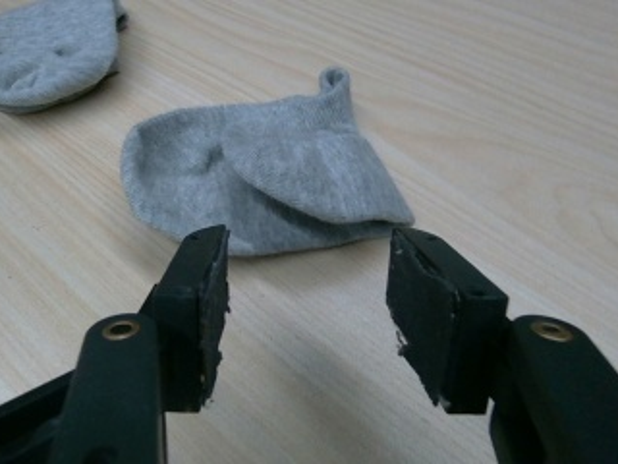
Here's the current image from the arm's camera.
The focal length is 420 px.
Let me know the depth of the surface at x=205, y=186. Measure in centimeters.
16.1 centimeters

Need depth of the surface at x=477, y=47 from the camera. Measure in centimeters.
22.5 centimeters

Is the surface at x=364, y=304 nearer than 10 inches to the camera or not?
yes

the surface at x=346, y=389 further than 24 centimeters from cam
no

